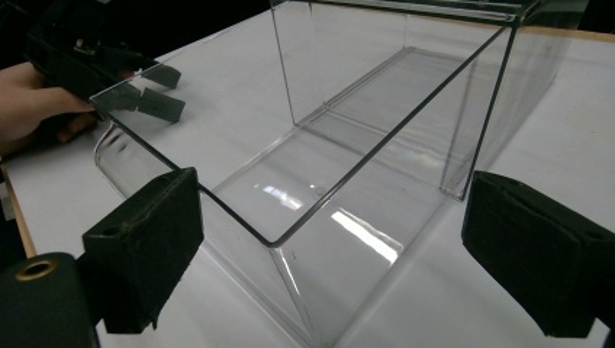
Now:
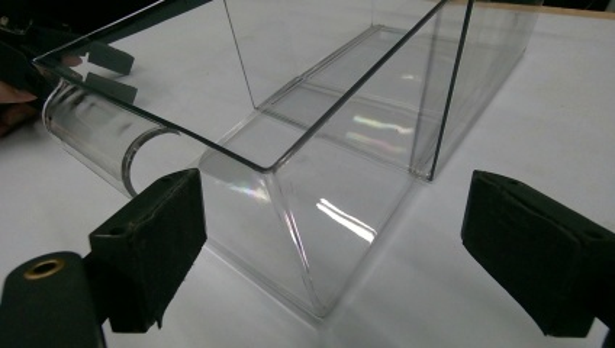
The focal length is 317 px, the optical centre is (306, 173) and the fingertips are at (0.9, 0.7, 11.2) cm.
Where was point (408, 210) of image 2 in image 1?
[438, 226]
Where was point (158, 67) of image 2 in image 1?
[203, 81]
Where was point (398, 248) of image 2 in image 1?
[426, 258]
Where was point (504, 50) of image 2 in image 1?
[537, 74]
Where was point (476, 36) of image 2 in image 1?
[512, 62]
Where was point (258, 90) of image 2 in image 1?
[299, 107]
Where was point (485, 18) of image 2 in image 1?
[521, 43]
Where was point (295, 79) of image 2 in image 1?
[332, 98]
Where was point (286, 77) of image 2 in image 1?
[324, 96]
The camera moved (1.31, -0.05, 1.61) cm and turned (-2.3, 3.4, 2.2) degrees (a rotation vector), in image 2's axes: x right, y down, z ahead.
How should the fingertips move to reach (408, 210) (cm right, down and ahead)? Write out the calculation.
In image 1: (438, 226)
Lens distortion: small, but the shift is too small to rely on once the turn is undone
Estimated depth ≈ 17.8 cm
Right of the camera = (x - centre x) × depth / focal length = (408 - 306) × 17.8 / 317 = 5.7 cm
Down from the camera = (y - centre y) × depth / focal length = (210 - 173) × 17.8 / 317 = 2.1 cm
Offset = (right, down, depth) - fingertips = (5.7, 2.1, 17.8) - (0.9, 0.7, 11.2) = (4.8, 1.4, 6.6) cm
Between the fingers? no
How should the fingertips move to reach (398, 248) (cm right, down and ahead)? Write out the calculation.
In image 1: (426, 258)
Lens distortion: small
Corrected for the turn = (426, 258) rotated by (2.3, -3.4, -2.2) degrees = (407, 239)
Shift in x = 407 - 398 = 9 px, too small to triangulate
Estimated depth ≈ 16.2 cm
Right of the camera = (x - centre x) × depth / focal length = (398 - 306) × 16.2 / 317 = 4.7 cm
Down from the camera = (y - centre y) × depth / focal length = (248 - 173) × 16.2 / 317 = 3.8 cm
Offset = (right, down, depth) - fingertips = (4.7, 3.8, 16.2) - (0.9, 0.7, 11.2) = (3.8, 3.1, 5.0) cm
Between the fingers? no
